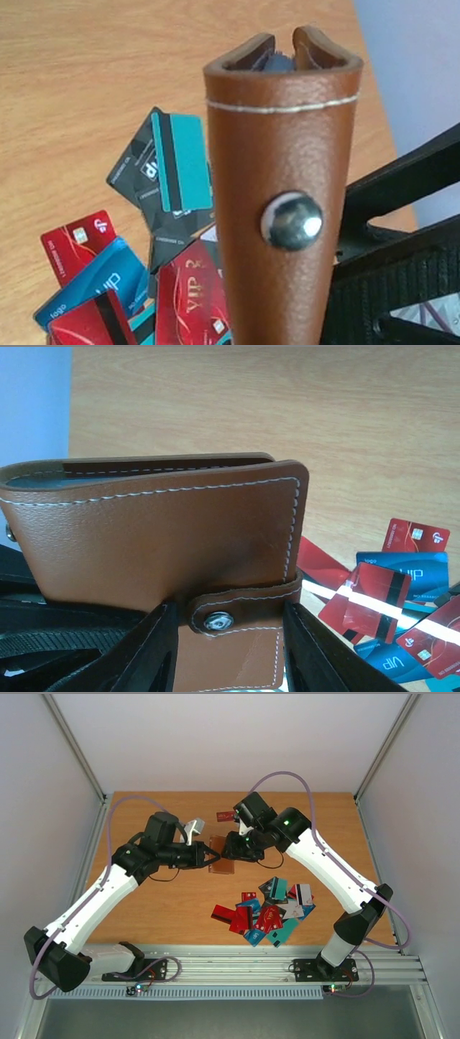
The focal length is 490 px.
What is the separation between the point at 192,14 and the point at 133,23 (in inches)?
2.79

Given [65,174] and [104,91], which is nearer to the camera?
[65,174]

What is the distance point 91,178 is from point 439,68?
512mm

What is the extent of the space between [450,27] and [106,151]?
49.9cm

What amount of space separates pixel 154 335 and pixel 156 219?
92mm

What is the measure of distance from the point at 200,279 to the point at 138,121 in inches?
5.67

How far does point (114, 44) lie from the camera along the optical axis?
0.41 metres

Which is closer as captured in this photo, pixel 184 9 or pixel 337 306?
pixel 337 306

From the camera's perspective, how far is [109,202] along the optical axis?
386mm

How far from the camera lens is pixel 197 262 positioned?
1.403ft

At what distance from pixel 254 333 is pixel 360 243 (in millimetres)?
82

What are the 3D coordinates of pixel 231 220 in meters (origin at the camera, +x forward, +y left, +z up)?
(0.057, 0.000, -0.006)

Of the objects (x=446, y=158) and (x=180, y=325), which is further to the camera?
(x=180, y=325)

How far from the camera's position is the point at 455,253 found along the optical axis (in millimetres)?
80

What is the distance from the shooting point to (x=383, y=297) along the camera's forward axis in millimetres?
88

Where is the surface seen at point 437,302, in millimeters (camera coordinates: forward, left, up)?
(705, -311, -195)

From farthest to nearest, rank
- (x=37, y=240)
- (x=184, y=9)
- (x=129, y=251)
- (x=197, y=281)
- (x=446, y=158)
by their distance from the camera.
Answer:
(x=184, y=9)
(x=197, y=281)
(x=129, y=251)
(x=37, y=240)
(x=446, y=158)

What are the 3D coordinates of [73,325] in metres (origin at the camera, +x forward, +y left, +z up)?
(0.350, 0.109, -0.107)

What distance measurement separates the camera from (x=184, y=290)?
1.358 ft

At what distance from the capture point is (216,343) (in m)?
0.43

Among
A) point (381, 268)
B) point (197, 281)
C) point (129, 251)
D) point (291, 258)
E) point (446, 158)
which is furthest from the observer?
point (197, 281)

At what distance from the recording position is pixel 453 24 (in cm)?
64.1

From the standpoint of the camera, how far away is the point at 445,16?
0.65 m
